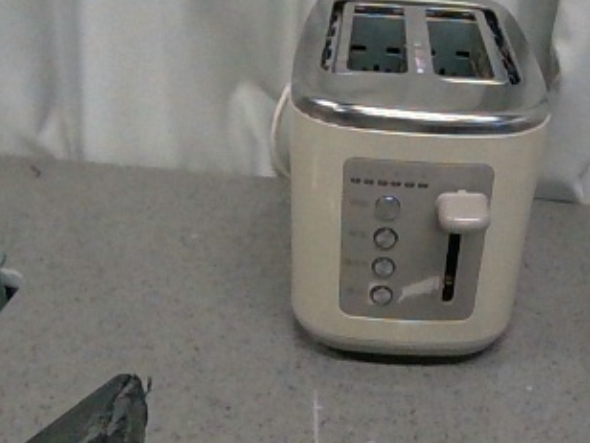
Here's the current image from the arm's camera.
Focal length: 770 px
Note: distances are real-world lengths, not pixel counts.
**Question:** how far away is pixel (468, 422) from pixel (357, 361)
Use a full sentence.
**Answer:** The direct distance between pixel (357, 361) and pixel (468, 422) works out to 87 mm.

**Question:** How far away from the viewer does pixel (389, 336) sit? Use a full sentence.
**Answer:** Pixel (389, 336) appears at a camera distance of 481 mm.

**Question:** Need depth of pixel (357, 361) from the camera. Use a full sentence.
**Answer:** From the viewpoint of this photo, pixel (357, 361) is 506 mm away.

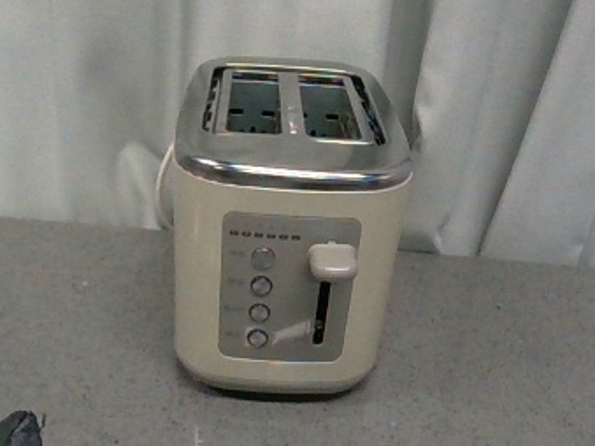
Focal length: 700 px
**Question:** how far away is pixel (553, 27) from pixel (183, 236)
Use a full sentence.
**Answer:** The direct distance between pixel (183, 236) and pixel (553, 27) works out to 388 mm.

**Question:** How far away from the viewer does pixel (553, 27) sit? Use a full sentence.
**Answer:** Pixel (553, 27) appears at a camera distance of 634 mm.

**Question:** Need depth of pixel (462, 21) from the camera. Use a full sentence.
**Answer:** From the viewpoint of this photo, pixel (462, 21) is 598 mm away.

